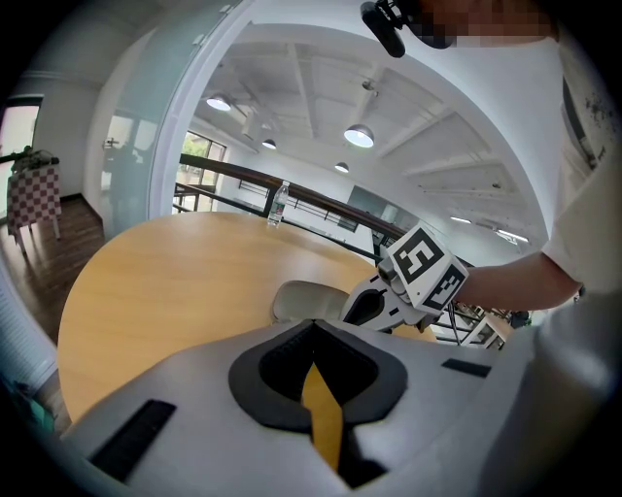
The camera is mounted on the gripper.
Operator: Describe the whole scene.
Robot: A wrist or gripper camera looks across a round-edged table in a bright indoor space with white walls and hanging lamps. A bottle stands near the far edge, and a person's arm reaches in from the right beside a second gripper with black and white markers. Behind the table are a railing and windows, and a checkered cloth is visible off to the left.
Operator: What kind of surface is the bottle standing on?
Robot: A light wooden tabletop
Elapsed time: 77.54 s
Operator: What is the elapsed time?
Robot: 77.54 s
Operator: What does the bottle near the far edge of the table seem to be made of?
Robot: It seems to be made of clear plastic.
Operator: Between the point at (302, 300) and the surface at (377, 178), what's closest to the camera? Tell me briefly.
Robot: The point at (302, 300) is closer.
